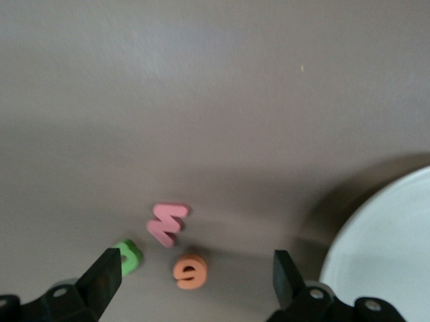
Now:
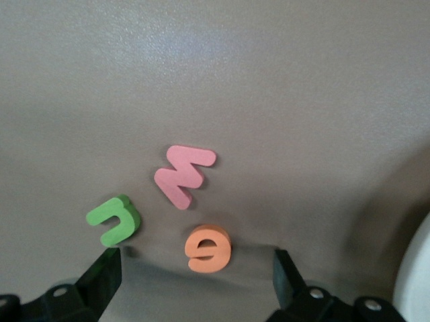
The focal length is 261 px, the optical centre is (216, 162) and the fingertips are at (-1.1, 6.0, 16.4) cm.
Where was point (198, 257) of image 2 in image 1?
[183, 279]
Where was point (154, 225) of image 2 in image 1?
[150, 260]
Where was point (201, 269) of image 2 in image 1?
[187, 286]
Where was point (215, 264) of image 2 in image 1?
[196, 283]
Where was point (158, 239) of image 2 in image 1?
[155, 268]
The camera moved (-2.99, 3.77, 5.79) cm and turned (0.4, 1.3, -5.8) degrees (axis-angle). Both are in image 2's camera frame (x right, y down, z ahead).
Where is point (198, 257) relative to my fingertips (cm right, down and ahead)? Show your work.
Match in image 1: (183, 279)
Lens distortion: small
Without the rotation = (183, 279) rotated by (-0.4, -1.3, 5.8) degrees = (165, 277)
Parallax in x = 165 − 198 = -33 px
Pixels from centre = 165 − 216 = -51 px
Depth = (focal length × move right − pixels from centre × move ahead) ÷ parallax = (261 × (-2.99) − (-51) × 5.79) ÷ (-33) = (-780.39 − (-295.29)) ÷ (-33) = -485.1 ÷ (-33) = 14.7 cm
Right of the camera = (x − centre x) × depth ÷ focal length = (198 − 216) × 14.7 ÷ 261 = -1.0 cm
Down from the camera = (y − centre y) × depth ÷ focal length = (257 − 162) × 14.7 ÷ 261 = 5.4 cm
Offset = (right, down, depth) − fingertips = (-1.0, 5.4, 14.7) − (-1.1, 6.0, 16.4) = (0.1, -0.6, -1.7) cm
Between the fingers? yes
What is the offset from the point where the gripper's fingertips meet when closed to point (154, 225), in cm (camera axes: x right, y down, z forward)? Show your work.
Match in image 1: (150, 260)
Lens distortion: small
Without the rotation = (150, 260) rotated by (-0.4, -1.3, 5.8) degrees = (134, 255)
Parallax in y = 255 − 225 = 30 px
Pixels from centre = 255 − 162 = 93 px
Depth = (focal length × move down − pixels from centre × move ahead) ÷ parallax = (261 × 3.77 − 93 × 5.79) ÷ 30 = (983.97 − 538.47) ÷ 30 = 445.5 ÷ 30 = 14.8 cm
Right of the camera = (x − centre x) × depth ÷ focal length = (154 − 216) × 14.8 ÷ 261 = -3.5 cm
Down from the camera = (y − centre y) × depth ÷ focal length = (225 − 162) × 14.8 ÷ 261 = 3.6 cm
Offset = (right, down, depth) − fingertips = (-3.5, 3.6, 14.8) − (-1.1, 6.0, 16.4) = (-2.4, -2.4, -1.6) cm
Between the fingers? no
